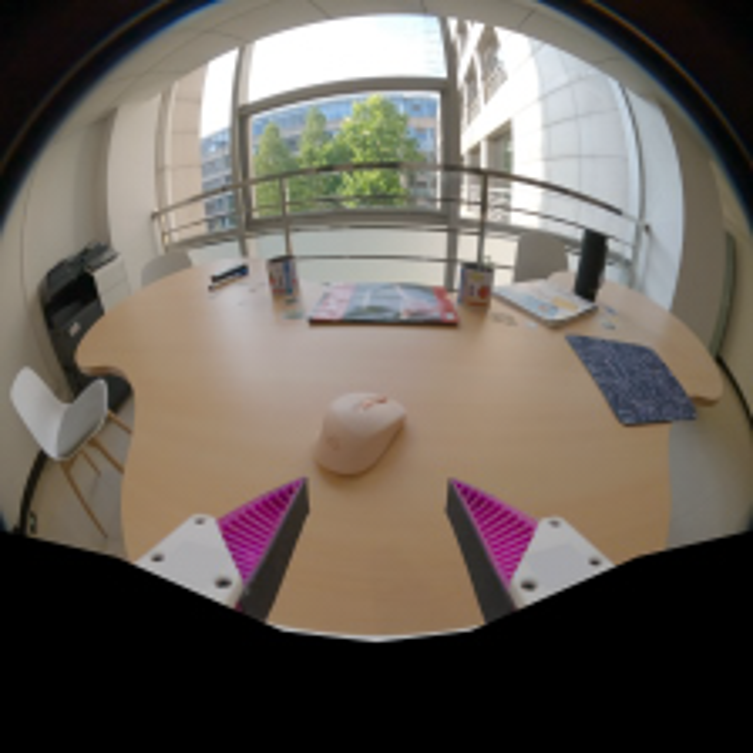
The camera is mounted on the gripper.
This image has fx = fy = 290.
Width of the mouse at pixel (x=358, y=428) please. -> Around 66 mm, I'd say.
closer to camera: the mouse at pixel (x=358, y=428) or the magazine at pixel (x=344, y=300)? -> Should be the mouse.
